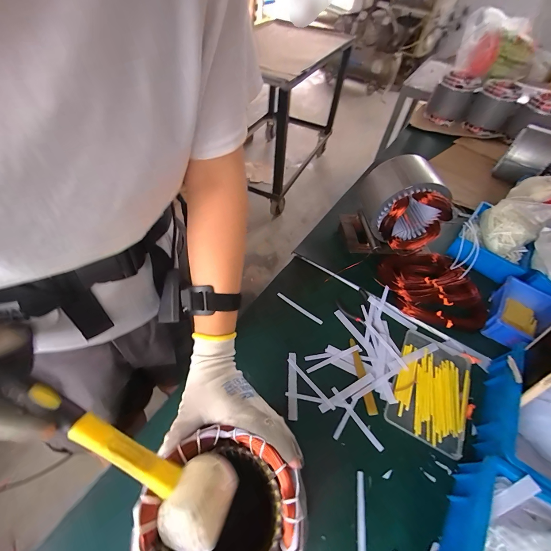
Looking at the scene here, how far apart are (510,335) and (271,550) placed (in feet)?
1.72

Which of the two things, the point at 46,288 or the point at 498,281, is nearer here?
the point at 46,288

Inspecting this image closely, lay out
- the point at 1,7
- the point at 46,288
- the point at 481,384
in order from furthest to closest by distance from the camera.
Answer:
1. the point at 481,384
2. the point at 46,288
3. the point at 1,7

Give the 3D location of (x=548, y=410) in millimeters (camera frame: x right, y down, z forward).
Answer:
(404, 200, 395)

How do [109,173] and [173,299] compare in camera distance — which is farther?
[173,299]

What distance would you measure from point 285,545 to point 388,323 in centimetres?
41.2

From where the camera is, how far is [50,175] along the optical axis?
0.16 metres

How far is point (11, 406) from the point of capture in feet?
0.70

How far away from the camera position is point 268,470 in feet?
0.88

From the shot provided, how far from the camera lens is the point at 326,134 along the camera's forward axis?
7.676ft

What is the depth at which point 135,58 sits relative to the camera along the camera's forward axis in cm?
16.1

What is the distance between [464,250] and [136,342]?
674 millimetres

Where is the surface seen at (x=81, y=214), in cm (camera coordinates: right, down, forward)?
(-14.3, -4.5, 19.6)

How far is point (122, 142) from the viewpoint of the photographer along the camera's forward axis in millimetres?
181

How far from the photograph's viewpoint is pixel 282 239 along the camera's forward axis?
1.78m

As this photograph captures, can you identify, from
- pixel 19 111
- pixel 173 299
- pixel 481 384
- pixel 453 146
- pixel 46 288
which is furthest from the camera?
pixel 453 146

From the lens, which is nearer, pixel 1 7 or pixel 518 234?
pixel 1 7

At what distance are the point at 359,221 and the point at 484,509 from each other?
54.5 cm

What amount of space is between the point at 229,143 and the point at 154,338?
0.28 m

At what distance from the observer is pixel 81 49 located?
138 mm

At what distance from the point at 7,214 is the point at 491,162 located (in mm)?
1232

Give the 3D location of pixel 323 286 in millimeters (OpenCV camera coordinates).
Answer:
(105, 24, 587)

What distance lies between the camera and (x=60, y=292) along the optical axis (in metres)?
0.26
